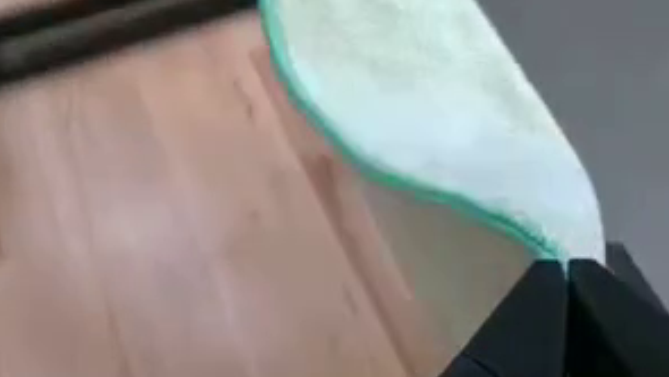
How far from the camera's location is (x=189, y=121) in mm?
636

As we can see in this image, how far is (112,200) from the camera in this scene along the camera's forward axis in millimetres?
598

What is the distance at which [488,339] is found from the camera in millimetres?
77

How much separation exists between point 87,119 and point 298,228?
21.4 cm

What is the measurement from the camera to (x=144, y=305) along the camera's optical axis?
0.54m

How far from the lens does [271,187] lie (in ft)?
1.92

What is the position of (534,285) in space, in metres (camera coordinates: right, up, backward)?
(0.026, -0.012, -0.092)

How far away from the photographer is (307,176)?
23.03 inches

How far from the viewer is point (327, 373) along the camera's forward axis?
0.49m

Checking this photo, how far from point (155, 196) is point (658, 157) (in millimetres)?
1346

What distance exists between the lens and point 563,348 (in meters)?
0.07

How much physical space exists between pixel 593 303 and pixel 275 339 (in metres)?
0.44

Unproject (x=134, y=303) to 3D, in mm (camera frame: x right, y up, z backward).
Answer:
(-129, -77, -539)

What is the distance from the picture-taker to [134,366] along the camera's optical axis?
51.1cm

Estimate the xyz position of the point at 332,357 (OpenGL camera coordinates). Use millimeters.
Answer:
(1, -109, -492)
